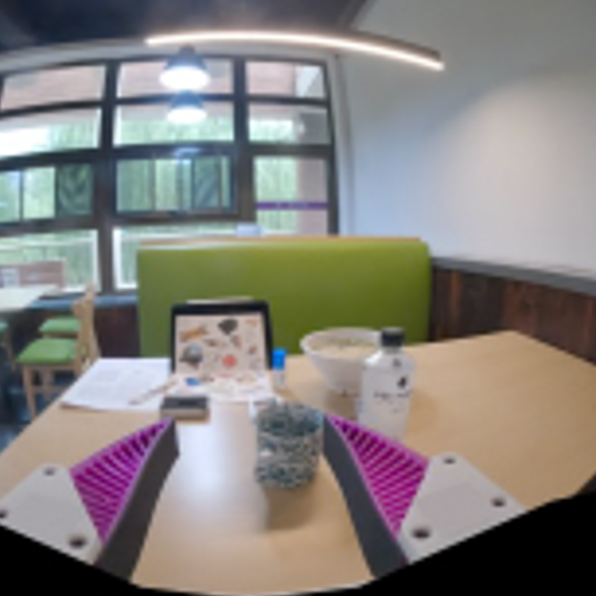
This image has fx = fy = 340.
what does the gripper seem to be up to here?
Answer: reaching for the patterned cup
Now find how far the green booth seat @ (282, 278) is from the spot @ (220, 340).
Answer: ~63.7 cm.
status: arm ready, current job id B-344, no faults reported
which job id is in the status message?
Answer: the current job id is B-344.
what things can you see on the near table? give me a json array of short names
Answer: ["patterned cup", "clear bottle with dark cap", "white bowl", "papers", "dark-framed stand with pictures", "small dark box-like object", "small blue-capped item"]
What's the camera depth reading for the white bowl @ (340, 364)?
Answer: ~58.7 cm.
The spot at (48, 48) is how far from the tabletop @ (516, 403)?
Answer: ~395.7 cm.
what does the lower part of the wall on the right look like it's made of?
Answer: dark wood panels
